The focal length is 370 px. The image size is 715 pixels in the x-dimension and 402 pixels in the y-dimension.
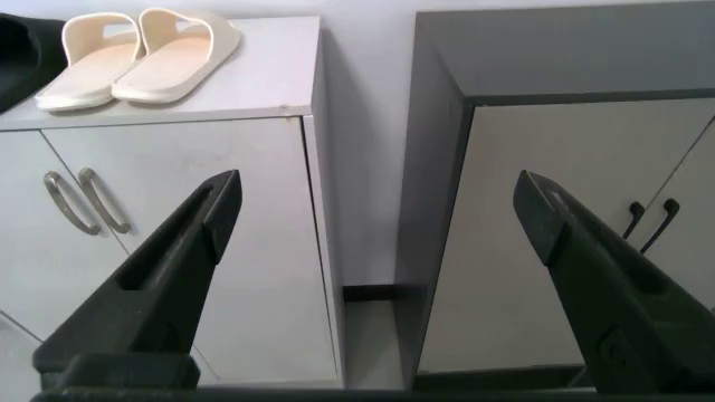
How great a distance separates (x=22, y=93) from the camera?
0.40m

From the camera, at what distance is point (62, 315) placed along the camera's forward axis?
586 mm

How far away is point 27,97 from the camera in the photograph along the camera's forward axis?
401 mm

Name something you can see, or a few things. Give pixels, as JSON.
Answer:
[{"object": "cream slippers", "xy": [140, 56]}, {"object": "white cabinet", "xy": [228, 257]}]
